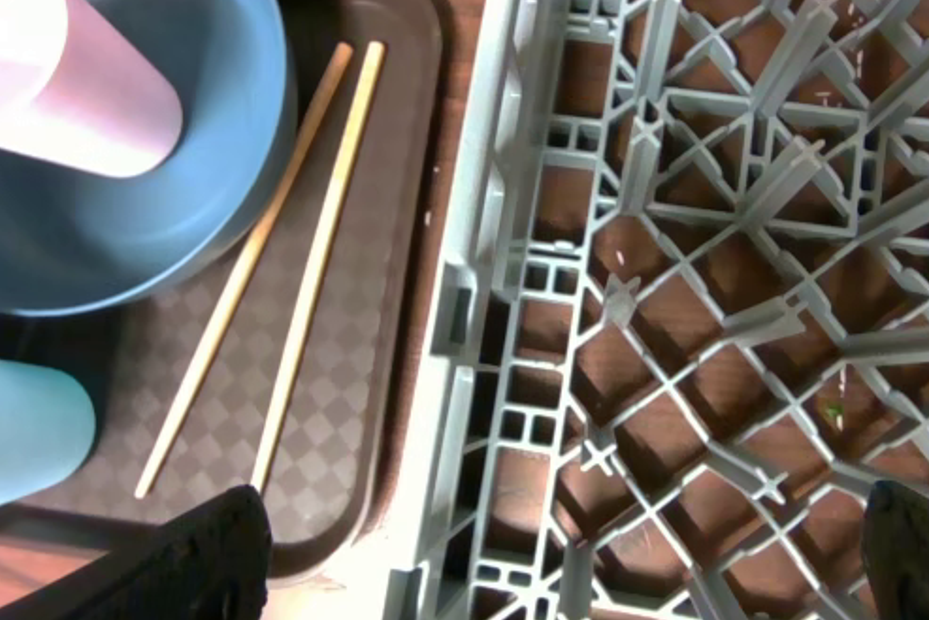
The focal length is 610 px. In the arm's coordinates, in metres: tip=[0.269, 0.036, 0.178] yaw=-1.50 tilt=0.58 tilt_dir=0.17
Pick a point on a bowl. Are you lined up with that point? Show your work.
Bowl: pixel (74, 238)
Going straight down, the gripper lands at: (579, 450)
Gap right in the image ≈ -0.253 m
Gap up in the image ≈ 0.100 m
Image right, in the arm's axes = (cos(yaw), sin(yaw)) = (cos(-1.50), sin(-1.50)) = (0.071, -0.997)
Image up, in the arm's axes = (-sin(yaw), cos(yaw)) = (0.997, 0.071)
Move = gap right × image right + gap up × image up = -0.253 × (0.071, -0.997) + 0.100 × (0.997, 0.071) = (0.082, 0.259) m
New position = tip + move = (0.269, 0.036) + (0.082, 0.259) = (0.351, 0.295) m
Distance to move = √(0.082² + 0.259²) = 0.272 m
Lined up (within 0.02 m)? 0.272 ≥ 0.02, so no
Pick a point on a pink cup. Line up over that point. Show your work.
Pink cup: pixel (65, 98)
Going straight down, the gripper lands at: (579, 450)
Gap right in the image ≈ -0.194 m
Gap up in the image ≈ 0.134 m
Image right, in the arm's axes = (cos(yaw), sin(yaw)) = (cos(-1.50), sin(-1.50)) = (0.071, -0.997)
Image up, in the arm's axes = (-sin(yaw), cos(yaw)) = (0.997, 0.071)
Move = gap right × image right + gap up × image up = -0.194 × (0.071, -0.997) + 0.134 × (0.997, 0.071) = (0.120, 0.203) m
New position = tip + move = (0.269, 0.036) + (0.120, 0.203) = (0.389, 0.239) m
Distance to move = √(0.120² + 0.203²) = 0.236 m
Lined up before the move (within 0.02 m)? 0.236 ≥ 0.02, so no
